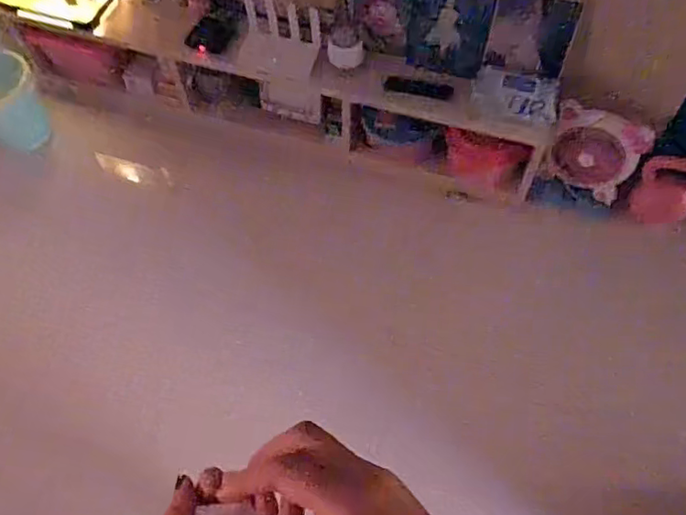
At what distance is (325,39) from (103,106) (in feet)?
2.256

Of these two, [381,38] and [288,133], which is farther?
[288,133]

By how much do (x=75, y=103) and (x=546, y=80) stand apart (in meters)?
1.301

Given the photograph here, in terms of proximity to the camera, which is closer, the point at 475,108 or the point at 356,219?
the point at 475,108

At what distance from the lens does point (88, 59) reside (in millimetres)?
1697

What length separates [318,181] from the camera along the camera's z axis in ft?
5.287

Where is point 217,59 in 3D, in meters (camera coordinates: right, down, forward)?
(-0.335, -0.533, 1.573)

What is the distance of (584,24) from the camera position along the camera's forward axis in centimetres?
115.8

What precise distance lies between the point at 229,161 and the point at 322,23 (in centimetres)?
47.7

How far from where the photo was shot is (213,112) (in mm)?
1651

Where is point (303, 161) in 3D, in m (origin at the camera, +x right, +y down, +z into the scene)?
(-0.110, -0.272, 1.652)

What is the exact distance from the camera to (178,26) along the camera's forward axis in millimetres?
1633

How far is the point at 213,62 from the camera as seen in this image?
1.575m

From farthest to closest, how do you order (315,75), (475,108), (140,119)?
(140,119), (315,75), (475,108)

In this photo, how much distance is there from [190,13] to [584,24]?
103.3 centimetres

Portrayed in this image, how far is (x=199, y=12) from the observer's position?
5.263 ft

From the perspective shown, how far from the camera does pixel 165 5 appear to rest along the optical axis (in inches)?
63.74

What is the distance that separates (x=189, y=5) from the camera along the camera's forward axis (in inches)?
63.11

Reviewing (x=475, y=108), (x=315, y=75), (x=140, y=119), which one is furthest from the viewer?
(x=140, y=119)

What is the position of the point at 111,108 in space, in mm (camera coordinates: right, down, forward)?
(-677, -437, 1729)

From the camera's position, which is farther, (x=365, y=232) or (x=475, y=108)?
(x=365, y=232)

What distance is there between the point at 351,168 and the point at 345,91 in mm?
203

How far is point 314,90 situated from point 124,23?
0.570 meters
